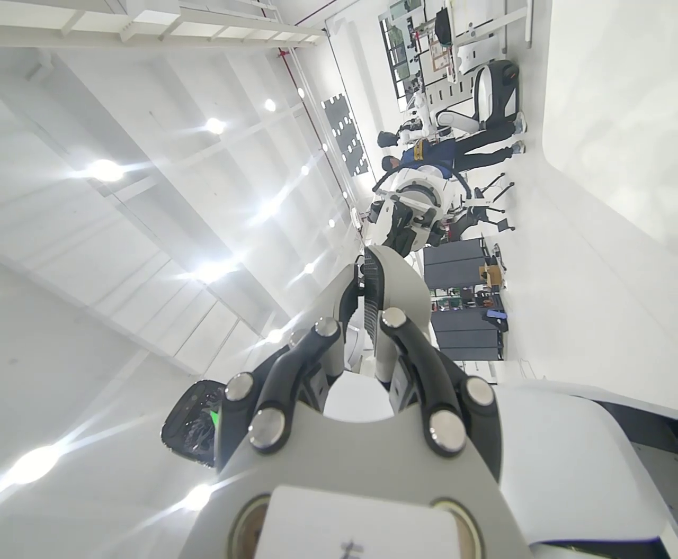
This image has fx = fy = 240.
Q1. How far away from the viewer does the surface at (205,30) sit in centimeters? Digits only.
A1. 407

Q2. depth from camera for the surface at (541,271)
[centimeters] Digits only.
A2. 261

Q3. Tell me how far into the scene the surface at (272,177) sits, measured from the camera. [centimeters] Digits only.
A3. 551

